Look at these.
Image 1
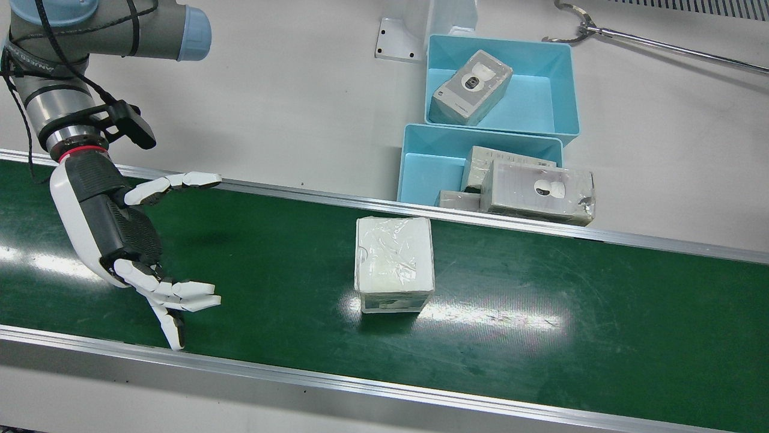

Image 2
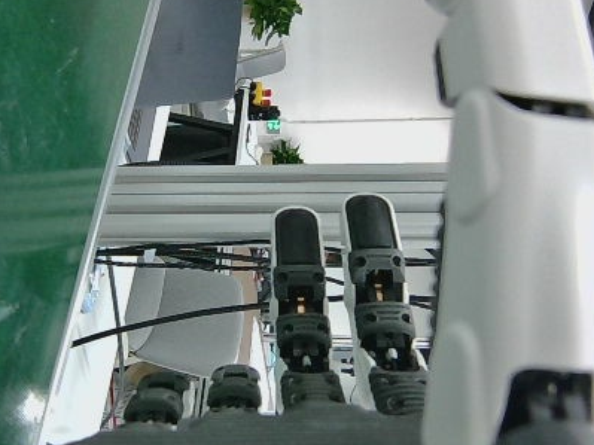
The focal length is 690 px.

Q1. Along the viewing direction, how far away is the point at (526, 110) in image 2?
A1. around 3.1 inches

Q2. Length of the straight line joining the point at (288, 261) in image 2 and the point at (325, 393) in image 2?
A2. around 2.1 inches

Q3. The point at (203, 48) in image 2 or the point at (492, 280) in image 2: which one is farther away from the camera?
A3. the point at (203, 48) in image 2

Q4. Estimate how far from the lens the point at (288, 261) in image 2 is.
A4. around 9.1 inches

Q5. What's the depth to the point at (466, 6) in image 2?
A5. around 3.4 inches

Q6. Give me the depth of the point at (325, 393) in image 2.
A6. around 7.7 inches

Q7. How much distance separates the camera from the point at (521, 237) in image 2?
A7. around 3.0 inches

